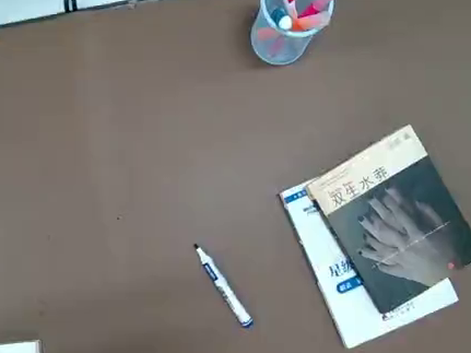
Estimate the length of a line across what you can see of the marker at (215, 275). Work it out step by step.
Actual size: about 13.8 cm
Edges: (194, 244), (249, 326)
Apparent size = sqrt((249 - 194)^2 + (326 - 244)^2) = 99 px
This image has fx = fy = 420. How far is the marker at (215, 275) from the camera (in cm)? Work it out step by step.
Distance from the camera = focal length * actual size / apparent size = 420 * 13.8 / 99 = 58.5 cm
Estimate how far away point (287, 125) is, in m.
0.61
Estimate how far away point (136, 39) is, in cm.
61.1
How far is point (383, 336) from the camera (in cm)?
60.0
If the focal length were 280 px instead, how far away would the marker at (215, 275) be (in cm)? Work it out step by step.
Distance from the camera = focal length * actual size / apparent size = 280 * 13.8 / 99 = 39.0 cm
